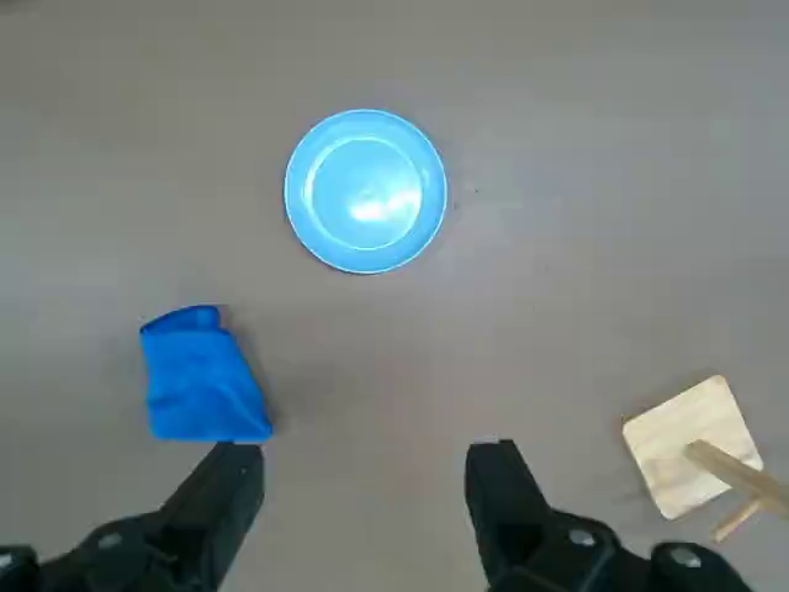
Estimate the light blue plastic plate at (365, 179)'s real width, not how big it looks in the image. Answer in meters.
0.197
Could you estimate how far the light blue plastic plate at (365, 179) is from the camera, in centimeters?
59.8
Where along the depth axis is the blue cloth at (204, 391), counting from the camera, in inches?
23.0
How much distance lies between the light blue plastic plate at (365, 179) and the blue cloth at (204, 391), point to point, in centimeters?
33.0
